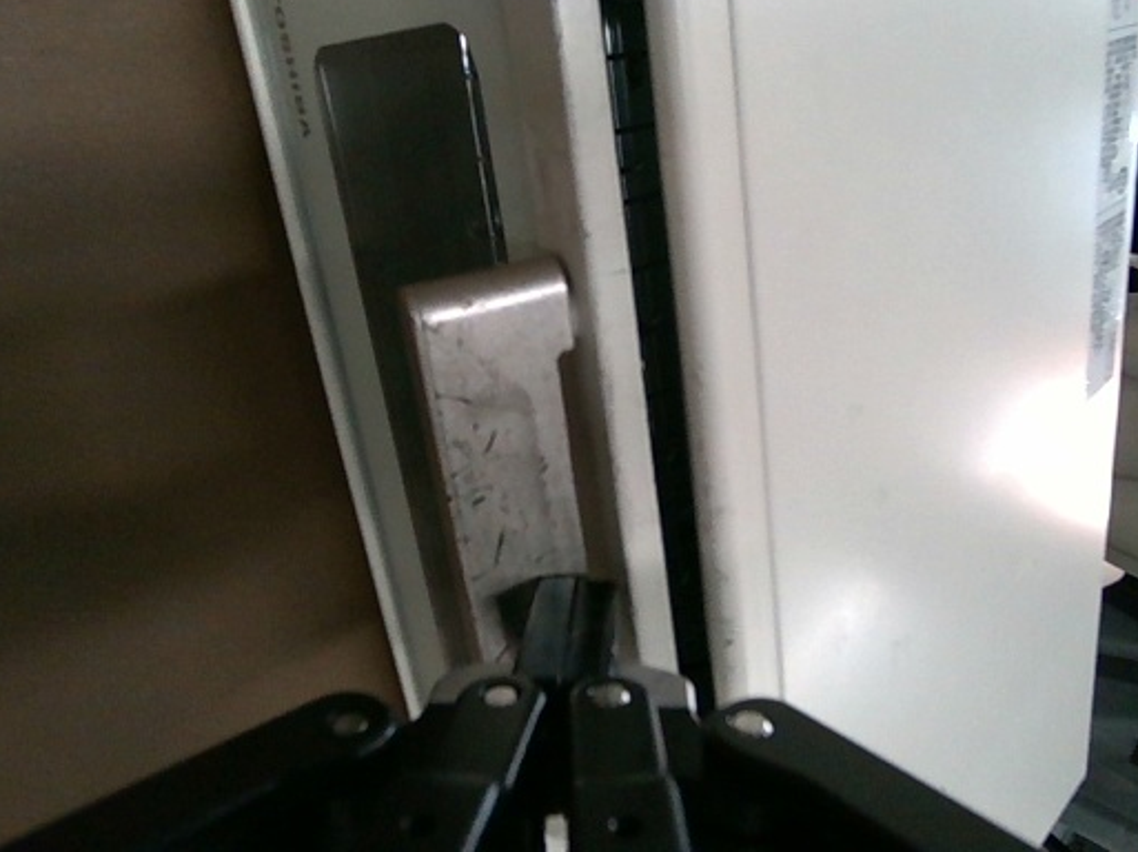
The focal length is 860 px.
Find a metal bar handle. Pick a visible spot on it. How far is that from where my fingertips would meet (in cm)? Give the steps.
Where the fingertips would meet: at (588, 614), depth ≈ 15.5 cm
Metal bar handle: at (498, 433), depth ≈ 13.7 cm
Ahead = object depth − fingertip depth = 13.7 − 15.5 = -1.8 cm
Right of the fingertips ≈ -1.3 cm
Down from the fingertips ≈ -3.5 cm
Distance = √(ahead² + right² + down²) = √((-1.8)² + (-1.3)² + (-3.5)²) = 4.1 cm
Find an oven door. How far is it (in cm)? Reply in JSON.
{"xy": [367, 231], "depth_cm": 21.3}
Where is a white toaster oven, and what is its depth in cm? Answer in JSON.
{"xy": [901, 231], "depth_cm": 17.6}
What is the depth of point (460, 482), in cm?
13.5
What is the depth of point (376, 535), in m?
0.290
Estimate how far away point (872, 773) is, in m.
0.092
